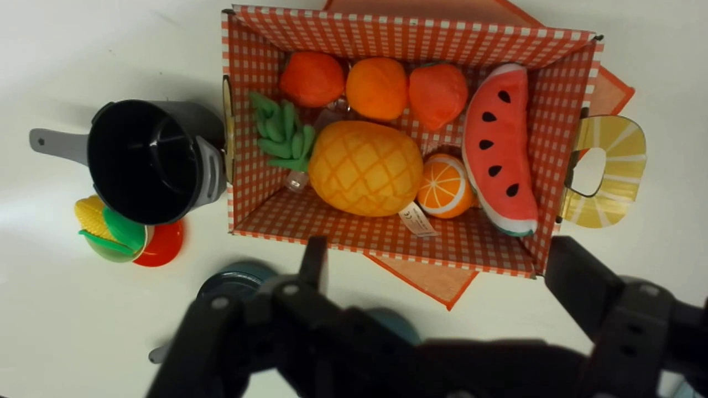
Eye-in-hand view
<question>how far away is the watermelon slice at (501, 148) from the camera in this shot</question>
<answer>about 320 mm</answer>
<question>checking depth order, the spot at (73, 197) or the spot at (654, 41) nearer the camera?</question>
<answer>the spot at (654, 41)</answer>
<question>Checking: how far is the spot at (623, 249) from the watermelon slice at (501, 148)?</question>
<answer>about 195 mm</answer>
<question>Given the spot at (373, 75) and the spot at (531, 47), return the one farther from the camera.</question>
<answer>the spot at (373, 75)</answer>
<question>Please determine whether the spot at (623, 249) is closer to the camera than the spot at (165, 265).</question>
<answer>yep</answer>
